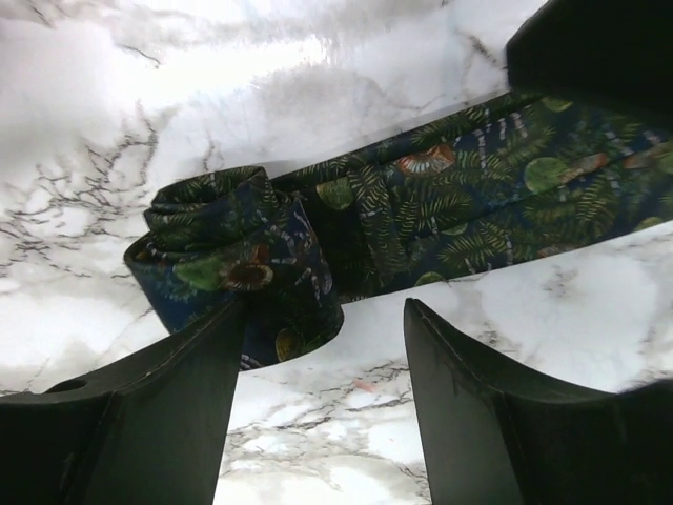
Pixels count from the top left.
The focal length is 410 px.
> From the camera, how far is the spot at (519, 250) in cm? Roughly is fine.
17 cm
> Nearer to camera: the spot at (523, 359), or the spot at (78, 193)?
the spot at (78, 193)
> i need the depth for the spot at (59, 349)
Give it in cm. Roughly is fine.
21 cm
